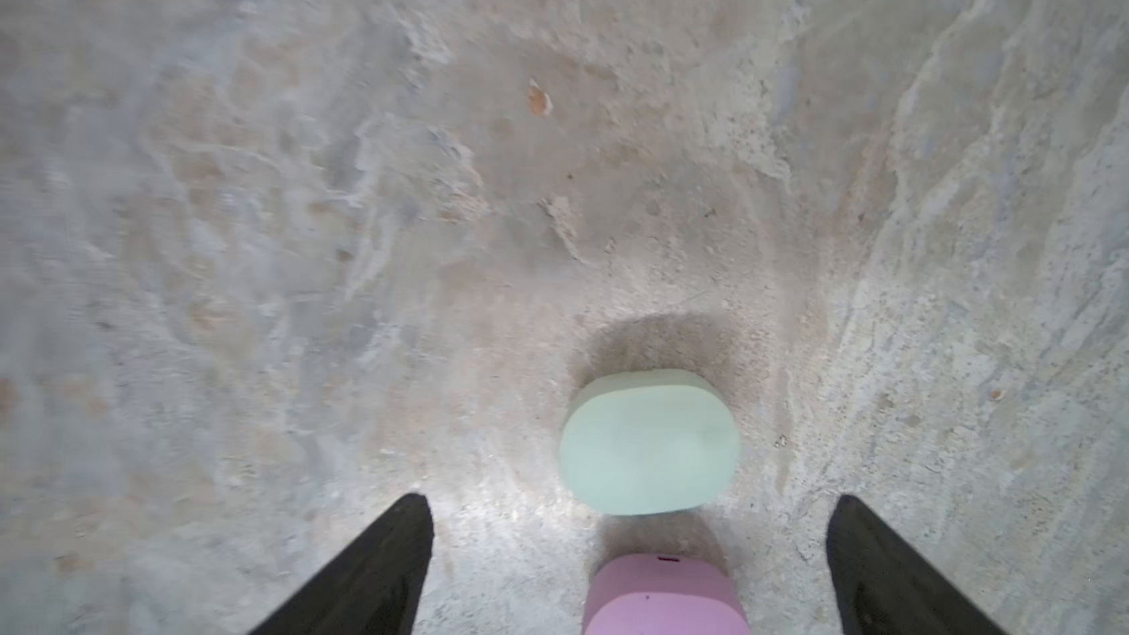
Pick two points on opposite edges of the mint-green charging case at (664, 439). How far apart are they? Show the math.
True size ≈ 5.9 cm
Endpoints: (559, 450), (737, 433)
Apparent size = √((737 − 559)² + (450 − 433)²) = 179 px
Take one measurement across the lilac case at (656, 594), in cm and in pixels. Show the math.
True size ≈ 5.3 cm
Endpoints: (588, 594), (734, 594)
Apparent size = 734 − 588 = 146 px
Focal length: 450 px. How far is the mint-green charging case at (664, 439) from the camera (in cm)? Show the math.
Distance = focal length × true size ÷ apparent size = 450 × 5.9 ÷ 179 = 14.8 cm
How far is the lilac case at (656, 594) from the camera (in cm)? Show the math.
Distance = focal length × true size ÷ apparent size = 450 × 5.3 ÷ 146 = 16.3 cm
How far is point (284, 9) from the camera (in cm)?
15.6
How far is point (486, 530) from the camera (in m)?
0.17
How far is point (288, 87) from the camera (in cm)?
15.8
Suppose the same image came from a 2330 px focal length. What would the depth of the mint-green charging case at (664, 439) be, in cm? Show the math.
Distance = focal length × true size ÷ apparent size = 2330 × 5.9 ÷ 179 = 76.8 cm
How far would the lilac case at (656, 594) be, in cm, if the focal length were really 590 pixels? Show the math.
Distance = focal length × true size ÷ apparent size = 590 × 5.3 ÷ 146 = 21.4 cm
